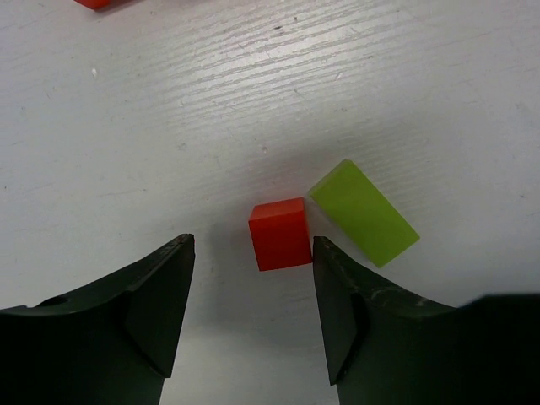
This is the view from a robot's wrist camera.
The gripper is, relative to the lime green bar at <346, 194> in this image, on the left.
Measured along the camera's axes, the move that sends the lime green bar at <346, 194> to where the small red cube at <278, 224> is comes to 31mm to the left, 13mm down and 5mm back.
